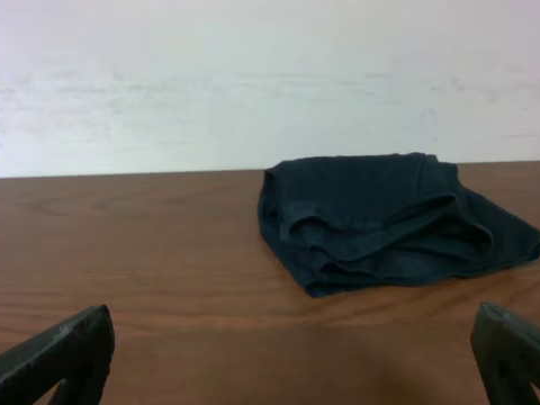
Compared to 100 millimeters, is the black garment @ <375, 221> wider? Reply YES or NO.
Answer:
YES
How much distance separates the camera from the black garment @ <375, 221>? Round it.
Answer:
Looks like 41 centimeters.
